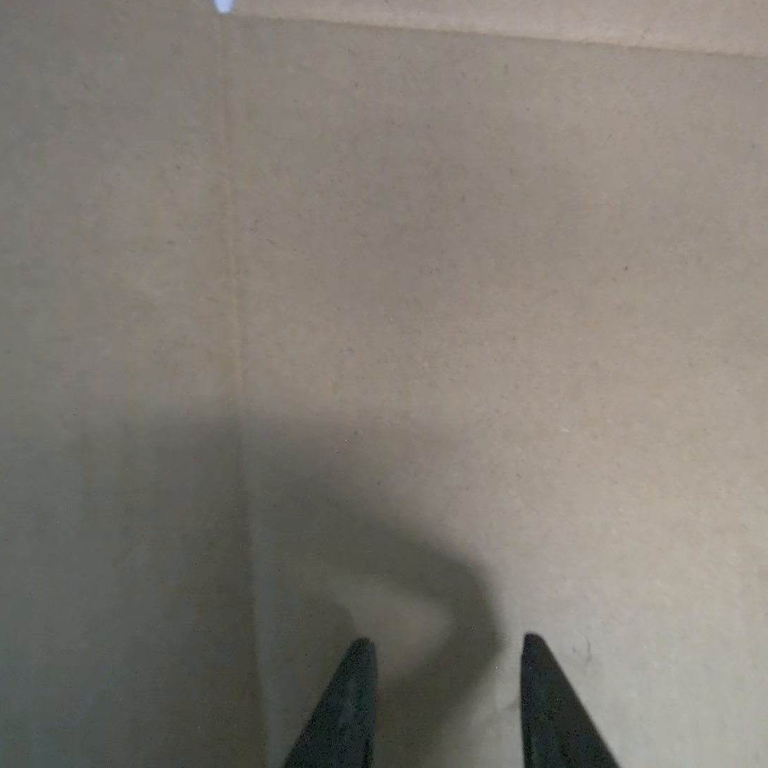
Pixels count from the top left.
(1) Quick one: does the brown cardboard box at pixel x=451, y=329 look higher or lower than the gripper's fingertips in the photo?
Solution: Higher.
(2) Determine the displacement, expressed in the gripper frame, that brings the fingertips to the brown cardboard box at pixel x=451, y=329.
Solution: Right by 0 cm / up by 5 cm / forward by 4 cm.
